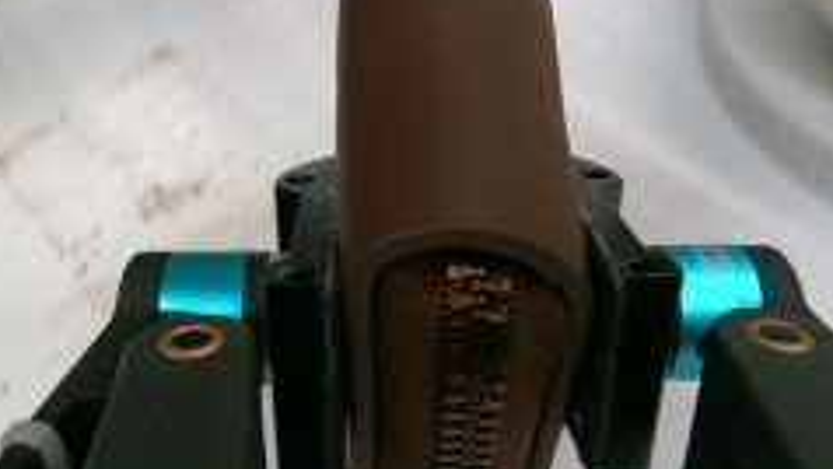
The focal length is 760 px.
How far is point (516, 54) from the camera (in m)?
0.097
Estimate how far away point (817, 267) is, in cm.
17.3
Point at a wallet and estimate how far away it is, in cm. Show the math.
Pixel: (449, 106)
Edges: (337, 197), (579, 197)
Apparent span = 579 - 337 = 242 px
Real span ~ 2.9 cm
Depth = focal length * real span / apparent span = 760 * 2.9 / 242 = 9.1 cm
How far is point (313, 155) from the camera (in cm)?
23.1
